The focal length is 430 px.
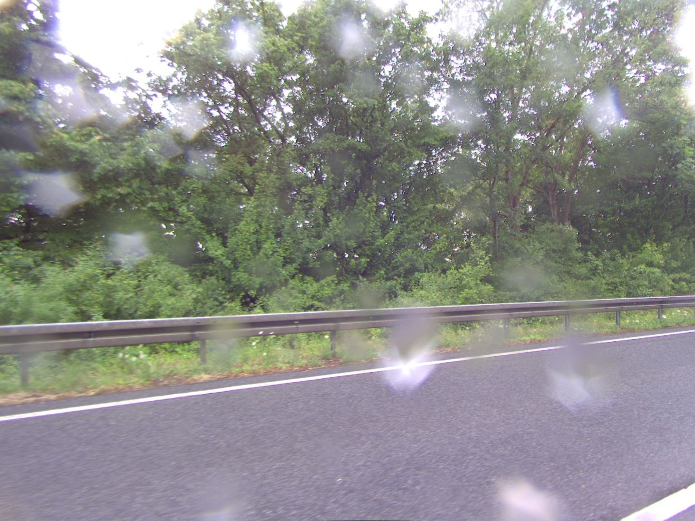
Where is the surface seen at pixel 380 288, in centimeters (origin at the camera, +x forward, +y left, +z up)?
(1107, -85, -70)

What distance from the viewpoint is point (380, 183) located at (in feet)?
39.9

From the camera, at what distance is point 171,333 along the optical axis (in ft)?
18.8

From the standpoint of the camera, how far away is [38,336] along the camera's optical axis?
514 centimetres

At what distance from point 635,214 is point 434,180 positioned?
34.2ft

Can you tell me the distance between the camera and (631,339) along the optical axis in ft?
27.4

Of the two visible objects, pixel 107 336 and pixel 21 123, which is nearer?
pixel 107 336

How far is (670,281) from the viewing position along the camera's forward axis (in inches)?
667

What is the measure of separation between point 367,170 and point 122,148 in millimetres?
6165

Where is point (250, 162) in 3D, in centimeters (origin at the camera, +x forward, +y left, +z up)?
(1002, 222, 218)

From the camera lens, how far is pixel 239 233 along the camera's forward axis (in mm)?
8902

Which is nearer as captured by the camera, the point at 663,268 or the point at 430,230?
the point at 430,230

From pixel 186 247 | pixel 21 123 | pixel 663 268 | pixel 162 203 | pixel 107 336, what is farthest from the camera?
pixel 663 268

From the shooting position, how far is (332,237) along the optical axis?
1116cm

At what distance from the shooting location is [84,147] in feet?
28.4

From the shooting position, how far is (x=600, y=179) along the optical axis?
2010cm

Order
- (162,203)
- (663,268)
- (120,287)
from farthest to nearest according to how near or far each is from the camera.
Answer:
(663,268) → (162,203) → (120,287)

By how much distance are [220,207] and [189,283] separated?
2288 millimetres

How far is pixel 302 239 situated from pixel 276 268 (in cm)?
94

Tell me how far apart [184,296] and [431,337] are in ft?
14.3

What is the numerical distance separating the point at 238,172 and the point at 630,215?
16.5m

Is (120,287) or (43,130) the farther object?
(43,130)

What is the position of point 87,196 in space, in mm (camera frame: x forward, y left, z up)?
(9026, 5287, 1244)
